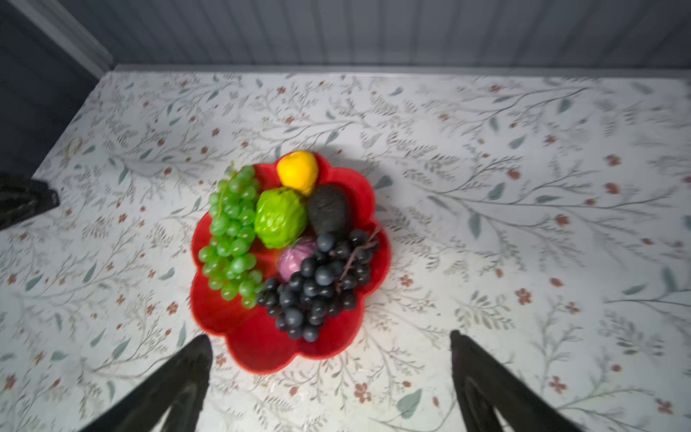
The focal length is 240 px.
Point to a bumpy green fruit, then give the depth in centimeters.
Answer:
(280, 217), 29.3 centimeters

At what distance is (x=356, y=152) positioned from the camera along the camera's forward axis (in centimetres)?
38.6

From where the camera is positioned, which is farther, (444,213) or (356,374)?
(444,213)

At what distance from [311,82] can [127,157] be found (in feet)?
1.268

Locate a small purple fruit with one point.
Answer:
(295, 257)

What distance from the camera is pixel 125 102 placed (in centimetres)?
54.3

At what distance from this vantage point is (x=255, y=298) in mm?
303

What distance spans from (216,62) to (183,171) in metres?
0.287

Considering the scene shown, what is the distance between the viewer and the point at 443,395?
0.834ft

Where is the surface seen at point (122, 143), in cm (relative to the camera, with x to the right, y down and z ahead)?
(-43.3, -13.0, 49.5)

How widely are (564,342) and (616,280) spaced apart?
0.293 ft

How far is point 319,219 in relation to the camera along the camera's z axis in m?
0.294

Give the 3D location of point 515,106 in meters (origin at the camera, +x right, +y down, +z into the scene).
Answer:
(0.274, -0.148, 0.365)

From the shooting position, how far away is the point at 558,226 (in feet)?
0.964

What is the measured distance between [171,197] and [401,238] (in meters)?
0.387

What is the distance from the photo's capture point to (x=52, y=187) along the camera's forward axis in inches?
19.00

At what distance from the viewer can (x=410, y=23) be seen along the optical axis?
0.398 m
